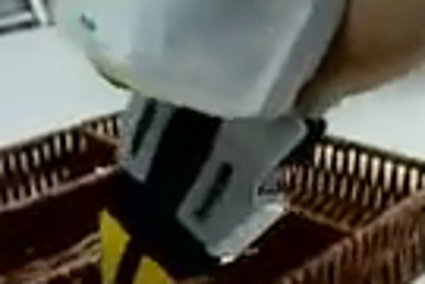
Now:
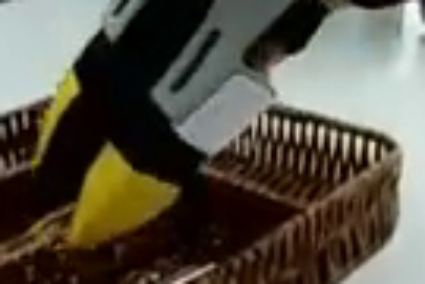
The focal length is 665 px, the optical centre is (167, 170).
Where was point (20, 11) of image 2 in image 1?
[53, 37]
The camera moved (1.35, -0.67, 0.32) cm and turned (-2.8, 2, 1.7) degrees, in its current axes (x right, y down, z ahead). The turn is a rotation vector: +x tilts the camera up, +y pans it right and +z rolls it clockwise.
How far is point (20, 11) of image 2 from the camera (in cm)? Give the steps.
Match in image 1: (53, 37)
Lens distortion: too large to triangulate
Depth by eye ≈ 110.0 cm
